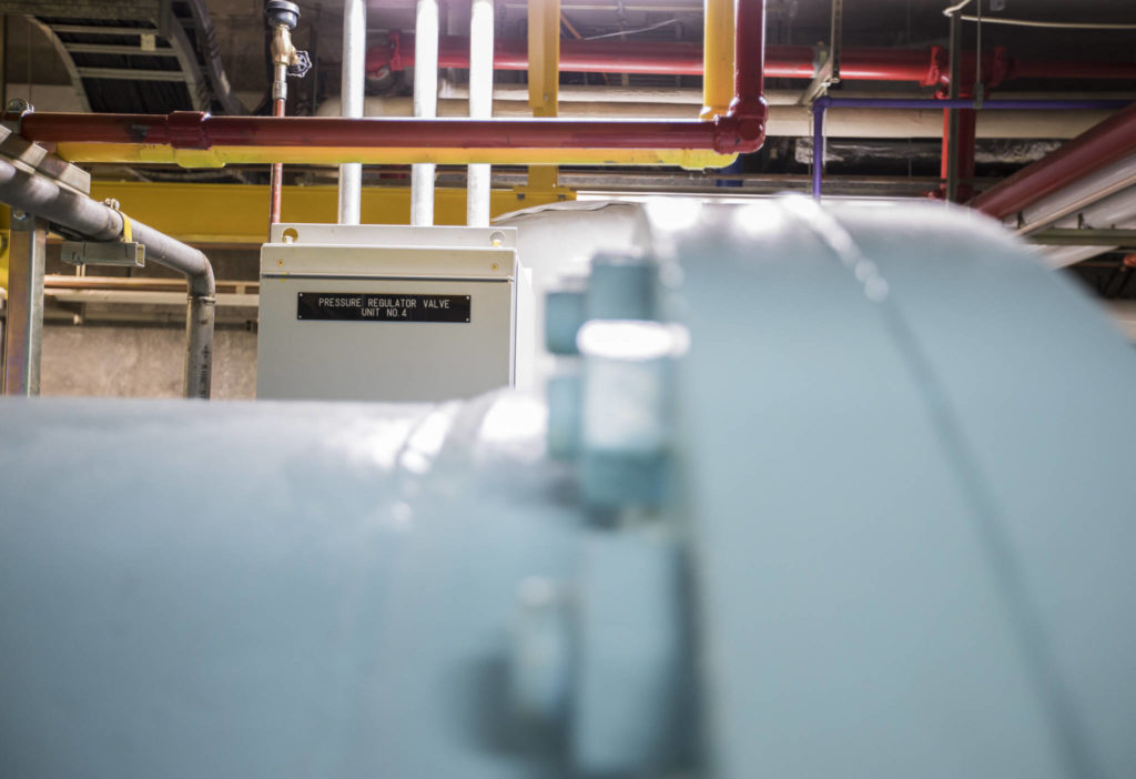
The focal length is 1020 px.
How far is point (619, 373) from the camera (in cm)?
70.9
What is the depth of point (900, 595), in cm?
66.8
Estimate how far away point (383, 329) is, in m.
1.942
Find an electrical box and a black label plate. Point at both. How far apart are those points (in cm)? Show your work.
Electrical box: at (391, 313), depth ≈ 195.5 cm
Black label plate: at (382, 305), depth ≈ 195.6 cm
Difference in the image plane ≈ 2.3 cm
Depth difference = 195.6 − 195.5 = 0.1 cm
Total distance = √(difference in the image plane² + depth difference²) = √(2.3² + 0.1²) = 2.3 cm
